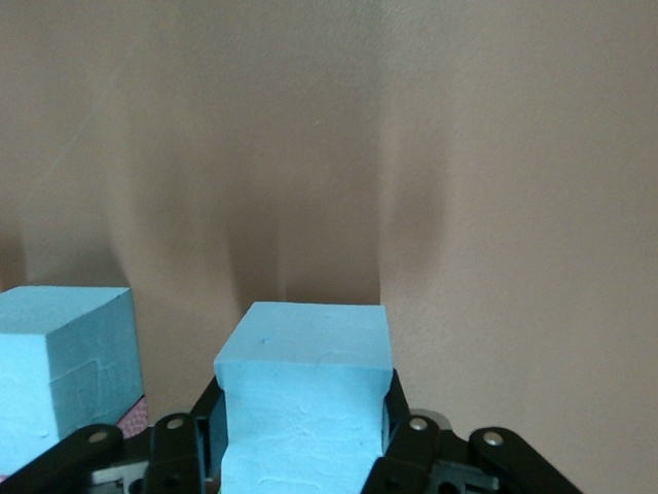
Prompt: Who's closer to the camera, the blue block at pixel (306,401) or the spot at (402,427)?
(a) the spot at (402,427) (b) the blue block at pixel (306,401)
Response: (a)

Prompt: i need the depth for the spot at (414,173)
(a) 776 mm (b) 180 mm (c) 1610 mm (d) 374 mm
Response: (b)

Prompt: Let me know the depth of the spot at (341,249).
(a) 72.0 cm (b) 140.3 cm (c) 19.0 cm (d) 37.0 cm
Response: (c)

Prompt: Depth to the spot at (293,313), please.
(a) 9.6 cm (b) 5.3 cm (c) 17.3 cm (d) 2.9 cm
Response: (c)

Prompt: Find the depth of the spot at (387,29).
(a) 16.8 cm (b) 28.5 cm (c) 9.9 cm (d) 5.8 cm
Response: (a)

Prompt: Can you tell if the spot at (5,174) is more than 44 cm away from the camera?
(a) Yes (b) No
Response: (b)

